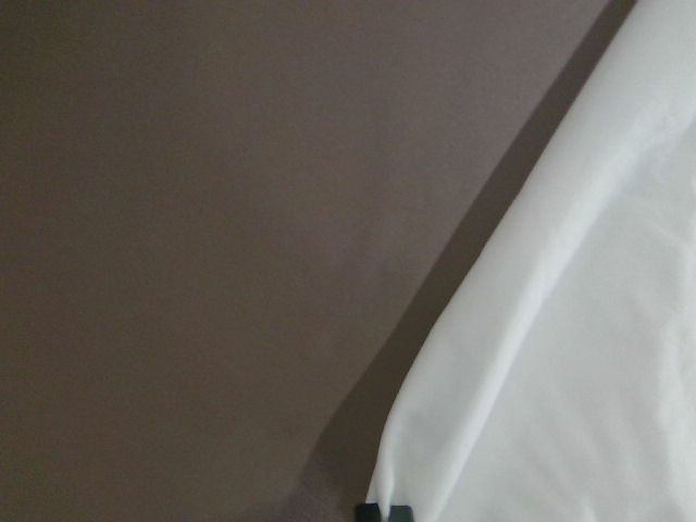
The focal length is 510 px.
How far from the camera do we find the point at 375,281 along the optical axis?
17.9 centimetres

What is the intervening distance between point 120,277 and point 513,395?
0.147 meters

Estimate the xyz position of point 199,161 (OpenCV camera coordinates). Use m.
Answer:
(-0.048, -0.033, 0.163)

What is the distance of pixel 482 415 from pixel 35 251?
6.21 inches

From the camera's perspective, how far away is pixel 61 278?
15.5 cm

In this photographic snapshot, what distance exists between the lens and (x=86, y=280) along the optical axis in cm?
15.6

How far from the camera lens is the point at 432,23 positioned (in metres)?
0.178

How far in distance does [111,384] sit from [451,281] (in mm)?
120

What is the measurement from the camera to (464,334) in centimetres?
18.2

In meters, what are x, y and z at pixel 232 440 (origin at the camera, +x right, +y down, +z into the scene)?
(-0.039, 0.059, 0.170)

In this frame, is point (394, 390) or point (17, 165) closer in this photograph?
point (17, 165)

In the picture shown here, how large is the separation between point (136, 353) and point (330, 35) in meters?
0.123

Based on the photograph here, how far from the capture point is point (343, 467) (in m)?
0.179

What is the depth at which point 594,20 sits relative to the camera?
0.193 metres

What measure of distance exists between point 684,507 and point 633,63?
185 mm

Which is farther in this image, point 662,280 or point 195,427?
point 662,280

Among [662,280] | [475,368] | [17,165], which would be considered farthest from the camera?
[662,280]

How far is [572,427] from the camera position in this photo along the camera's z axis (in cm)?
20.0

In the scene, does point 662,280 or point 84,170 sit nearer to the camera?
point 84,170

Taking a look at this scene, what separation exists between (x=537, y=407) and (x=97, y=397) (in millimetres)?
158

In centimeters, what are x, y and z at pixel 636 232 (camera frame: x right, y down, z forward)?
(11.6, -1.3, 20.3)

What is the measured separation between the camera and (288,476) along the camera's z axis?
174 millimetres

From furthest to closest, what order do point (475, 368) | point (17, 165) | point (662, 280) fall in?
point (662, 280) → point (475, 368) → point (17, 165)
